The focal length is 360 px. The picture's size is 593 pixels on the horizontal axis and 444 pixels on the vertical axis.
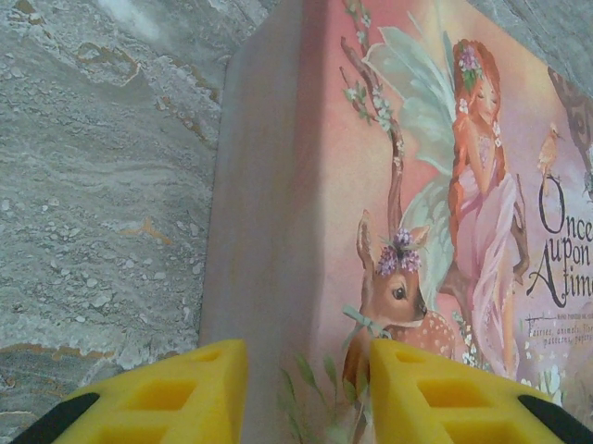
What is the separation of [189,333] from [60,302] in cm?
5.0

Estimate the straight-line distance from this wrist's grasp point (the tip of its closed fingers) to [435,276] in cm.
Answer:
4.8

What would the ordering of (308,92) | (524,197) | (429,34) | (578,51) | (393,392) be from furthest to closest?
(578,51)
(524,197)
(429,34)
(308,92)
(393,392)

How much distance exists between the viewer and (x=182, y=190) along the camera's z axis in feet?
0.516

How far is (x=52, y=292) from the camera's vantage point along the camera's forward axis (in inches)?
5.05

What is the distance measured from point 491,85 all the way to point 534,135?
0.116 feet

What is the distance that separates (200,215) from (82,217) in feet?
0.150

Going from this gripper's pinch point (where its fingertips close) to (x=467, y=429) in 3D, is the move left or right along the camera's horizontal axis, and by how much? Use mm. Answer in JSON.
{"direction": "right", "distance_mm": 25}

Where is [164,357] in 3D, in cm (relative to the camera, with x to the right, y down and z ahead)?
(-5.6, 5.5, 14.7)

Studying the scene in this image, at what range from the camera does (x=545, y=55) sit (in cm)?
37.9

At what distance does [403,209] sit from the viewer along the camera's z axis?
0.106m

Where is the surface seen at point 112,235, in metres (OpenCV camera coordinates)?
(-0.073, 0.005, 0.141)

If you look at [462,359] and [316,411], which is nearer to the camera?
[316,411]

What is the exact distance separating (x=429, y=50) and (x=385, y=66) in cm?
2.5

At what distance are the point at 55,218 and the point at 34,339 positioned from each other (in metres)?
0.043

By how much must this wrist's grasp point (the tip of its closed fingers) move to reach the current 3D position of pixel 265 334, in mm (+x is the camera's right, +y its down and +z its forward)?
(-12, -3, 11)

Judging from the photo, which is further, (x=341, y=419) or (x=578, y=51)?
(x=578, y=51)

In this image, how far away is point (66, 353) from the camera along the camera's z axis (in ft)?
0.423

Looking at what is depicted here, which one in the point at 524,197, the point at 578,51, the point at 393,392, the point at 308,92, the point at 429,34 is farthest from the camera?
the point at 578,51

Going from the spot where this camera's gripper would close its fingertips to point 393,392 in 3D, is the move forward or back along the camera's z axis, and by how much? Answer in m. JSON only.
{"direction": "back", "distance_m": 0.026}

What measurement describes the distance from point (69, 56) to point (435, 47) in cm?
13.5

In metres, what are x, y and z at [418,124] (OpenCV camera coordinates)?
(0.037, -0.031, 0.113)

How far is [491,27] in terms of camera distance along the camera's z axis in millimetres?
148

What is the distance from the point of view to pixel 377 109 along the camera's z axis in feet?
0.338

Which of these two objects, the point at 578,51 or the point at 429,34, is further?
the point at 578,51

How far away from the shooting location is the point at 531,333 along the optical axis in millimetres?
145

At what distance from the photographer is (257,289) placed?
11.3 centimetres
